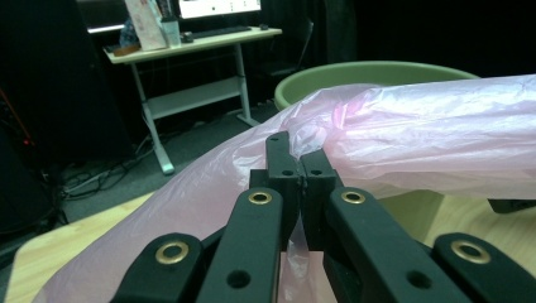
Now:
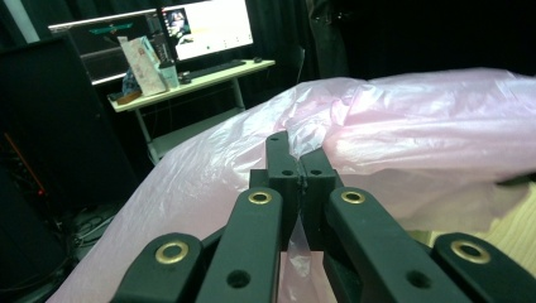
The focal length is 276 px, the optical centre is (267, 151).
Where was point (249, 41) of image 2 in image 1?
[257, 7]
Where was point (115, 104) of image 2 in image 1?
[112, 55]
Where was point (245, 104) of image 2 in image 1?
[246, 73]
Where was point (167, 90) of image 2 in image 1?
[167, 46]
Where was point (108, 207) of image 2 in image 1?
[97, 164]
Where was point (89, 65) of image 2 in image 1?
[85, 10]
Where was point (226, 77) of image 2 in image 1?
[230, 41]
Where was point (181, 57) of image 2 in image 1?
[184, 15]
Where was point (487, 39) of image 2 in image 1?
[506, 25]
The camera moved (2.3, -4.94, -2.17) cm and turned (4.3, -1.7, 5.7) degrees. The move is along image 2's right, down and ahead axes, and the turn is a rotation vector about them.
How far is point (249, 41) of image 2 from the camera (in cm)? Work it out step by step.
Same point in image 1: (257, 7)
Lens distortion: small
Corrected for the turn = (257, 7) rotated by (-4.3, 1.7, -5.7) degrees = (253, 34)
Disparity in y = 34 - 41 = -7 px, too small to triangulate
Depth by eye: about 209.4 cm
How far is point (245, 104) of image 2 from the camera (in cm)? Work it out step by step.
Same point in image 1: (246, 73)
Lens distortion: small
Corrected for the turn = (246, 73) rotated by (-4.3, 1.7, -5.7) degrees = (248, 97)
Disparity in y = 97 - 104 = -7 px, too small to triangulate
Depth by eye: about 226.7 cm
